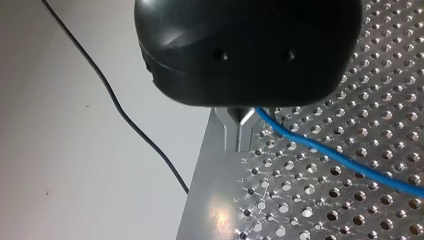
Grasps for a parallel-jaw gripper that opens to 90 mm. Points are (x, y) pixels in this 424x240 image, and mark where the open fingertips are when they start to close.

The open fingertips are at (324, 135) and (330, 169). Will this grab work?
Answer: No

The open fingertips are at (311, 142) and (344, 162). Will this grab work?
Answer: No

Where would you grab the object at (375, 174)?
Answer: [[317, 166], [336, 138]]

